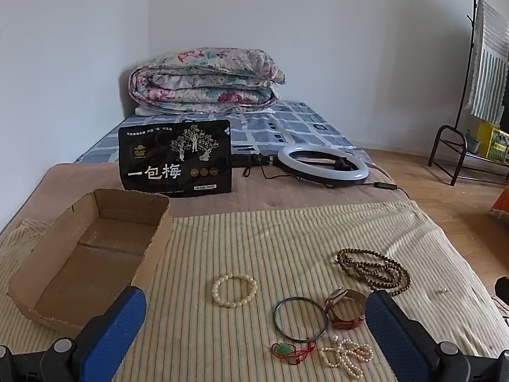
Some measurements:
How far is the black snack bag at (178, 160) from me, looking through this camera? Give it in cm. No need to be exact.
~52 cm
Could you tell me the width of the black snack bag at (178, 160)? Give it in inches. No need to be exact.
~6 in
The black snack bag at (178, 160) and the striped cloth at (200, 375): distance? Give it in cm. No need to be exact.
~41 cm
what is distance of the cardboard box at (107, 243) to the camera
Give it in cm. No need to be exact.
~39 cm
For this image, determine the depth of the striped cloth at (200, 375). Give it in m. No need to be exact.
~0.25 m
